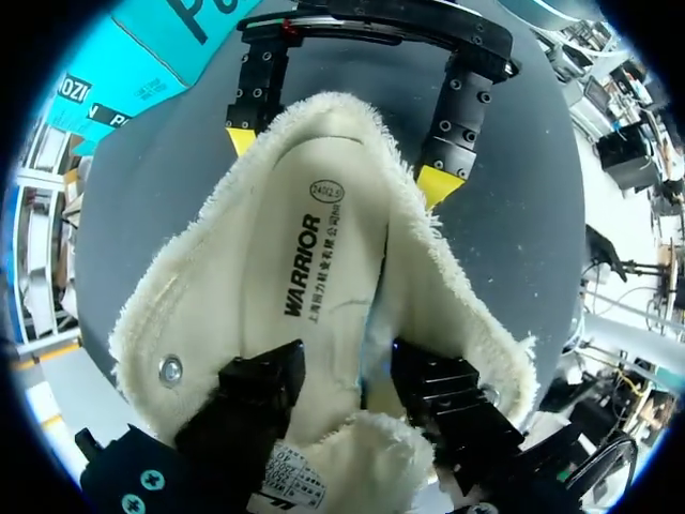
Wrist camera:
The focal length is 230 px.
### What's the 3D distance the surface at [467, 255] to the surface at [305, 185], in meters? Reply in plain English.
About 0.105m, straight-line.

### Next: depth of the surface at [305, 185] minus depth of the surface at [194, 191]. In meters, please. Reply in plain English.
Around -0.021m, I think.

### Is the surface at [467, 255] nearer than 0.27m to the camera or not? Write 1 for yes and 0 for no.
1

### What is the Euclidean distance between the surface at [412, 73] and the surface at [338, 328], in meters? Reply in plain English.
0.190m or so.

